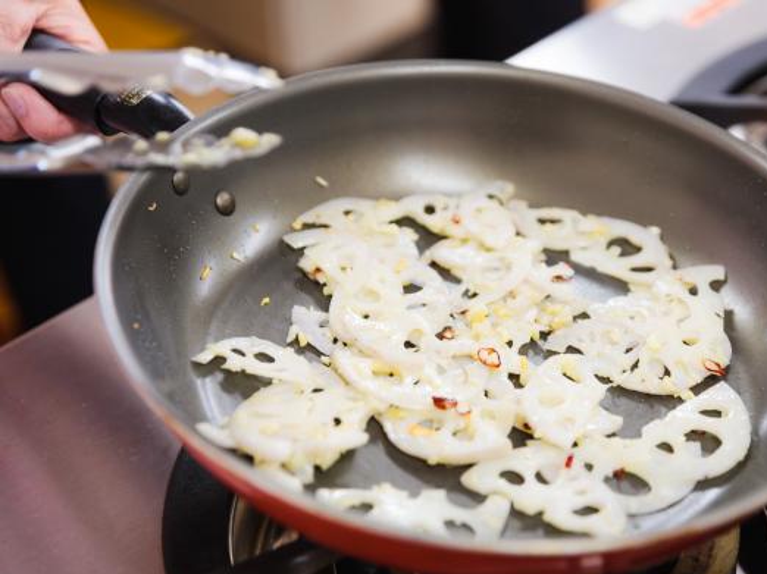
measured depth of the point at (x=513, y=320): 0.611 m
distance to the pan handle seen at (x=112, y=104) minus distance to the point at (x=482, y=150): -0.101 m
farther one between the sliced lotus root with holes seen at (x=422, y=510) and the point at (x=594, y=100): the point at (x=594, y=100)
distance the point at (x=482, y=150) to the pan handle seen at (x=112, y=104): 0.165 m
